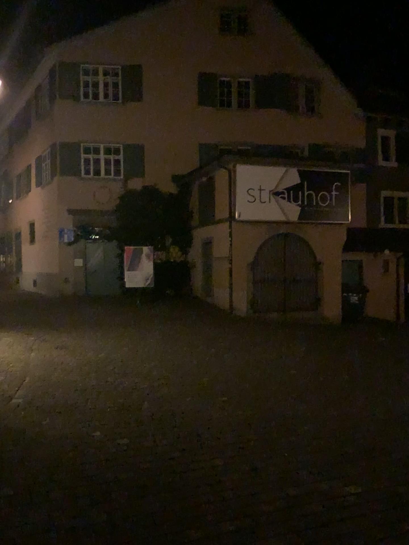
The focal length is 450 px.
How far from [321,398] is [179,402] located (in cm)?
158

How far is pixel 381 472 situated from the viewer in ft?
10.9

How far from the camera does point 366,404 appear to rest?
15.8 ft

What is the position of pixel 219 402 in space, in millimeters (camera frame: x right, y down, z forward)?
(165, 1423, 4750)

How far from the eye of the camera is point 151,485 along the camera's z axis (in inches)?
116

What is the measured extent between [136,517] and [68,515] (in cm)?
38

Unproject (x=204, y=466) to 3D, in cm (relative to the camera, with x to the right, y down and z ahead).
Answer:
(1, 144, 327)

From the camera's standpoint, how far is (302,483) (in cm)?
308

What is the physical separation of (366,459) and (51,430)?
100 inches

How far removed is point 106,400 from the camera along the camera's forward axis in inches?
180

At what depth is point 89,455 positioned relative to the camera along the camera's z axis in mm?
3344

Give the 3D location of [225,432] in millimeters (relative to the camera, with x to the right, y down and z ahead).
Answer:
(193, 1441, 3945)

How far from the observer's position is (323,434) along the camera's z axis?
3982mm

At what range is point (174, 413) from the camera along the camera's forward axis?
14.3ft

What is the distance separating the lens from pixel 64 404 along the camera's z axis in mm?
4383
